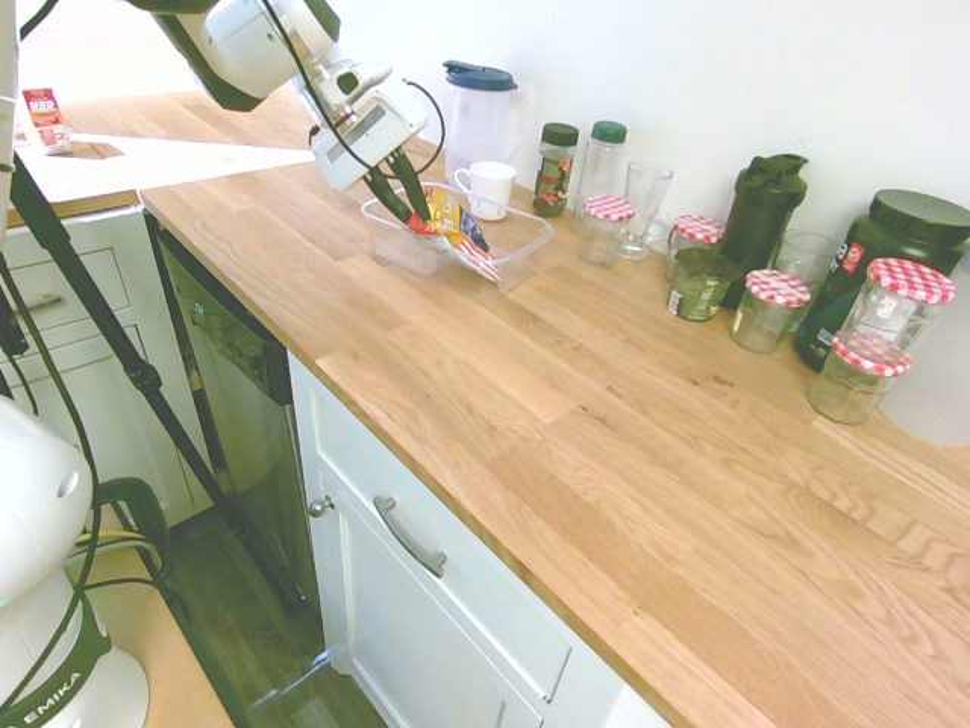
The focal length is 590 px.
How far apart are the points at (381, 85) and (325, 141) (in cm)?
14.7
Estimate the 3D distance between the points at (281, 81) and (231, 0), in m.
0.09
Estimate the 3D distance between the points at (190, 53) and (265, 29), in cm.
9.7
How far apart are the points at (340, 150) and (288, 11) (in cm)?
20.3
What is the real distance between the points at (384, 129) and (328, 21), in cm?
13.7
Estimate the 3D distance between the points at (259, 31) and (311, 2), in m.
0.07
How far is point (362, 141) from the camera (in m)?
0.80
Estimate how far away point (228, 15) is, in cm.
64.4
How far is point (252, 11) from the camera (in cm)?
64.1
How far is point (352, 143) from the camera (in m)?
0.81
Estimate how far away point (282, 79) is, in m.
0.70
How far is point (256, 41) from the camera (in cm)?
65.0
